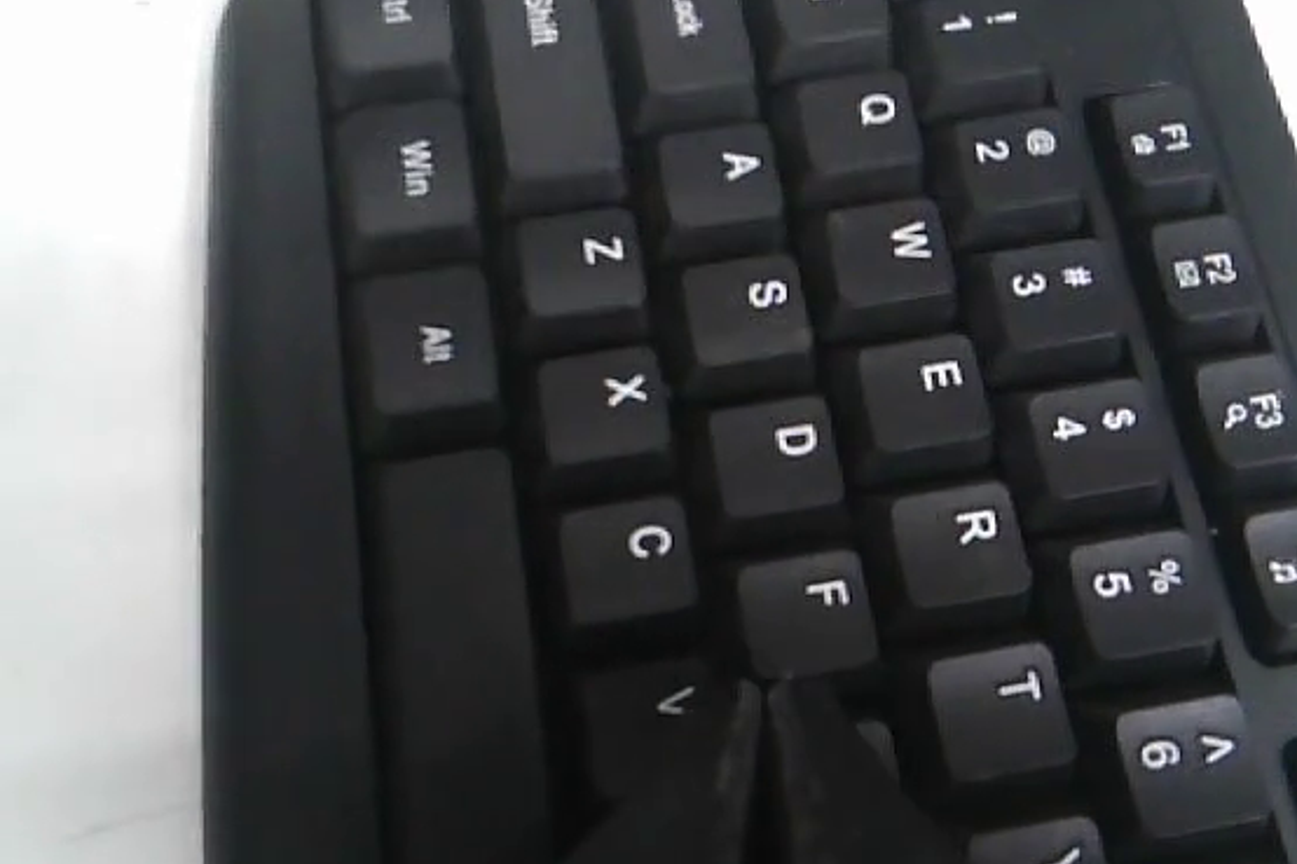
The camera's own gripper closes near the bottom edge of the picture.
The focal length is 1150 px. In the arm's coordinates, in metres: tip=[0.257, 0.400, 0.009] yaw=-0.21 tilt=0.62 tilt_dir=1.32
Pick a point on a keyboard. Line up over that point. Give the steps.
Keyboard: at (886, 343)
Where the gripper would land: (759, 826)
Gap right in the picture ~ 0.015 m
Gap up in the picture ~ 0.058 m
Picture right, in the arm's axes = (cos(yaw), sin(yaw)) = (cos(-0.21), sin(-0.21)) = (0.978, -0.208)
Picture up, in the arm's axes = (-sin(yaw), cos(yaw)) = (0.208, 0.978)
Move = gap right * picture right + gap up * picture up = 0.015 * (0.978, -0.208) + 0.058 * (0.208, 0.978) = (0.027, 0.054) m
Goal = tip + move = (0.257, 0.400) + (0.027, 0.054) = (0.284, 0.454) m
Distance to move = sqrt(0.027**2 + 0.054**2) = 0.060 m
Lined up to begin with (within 0.02 m)? 0.060 >= 0.02, so no
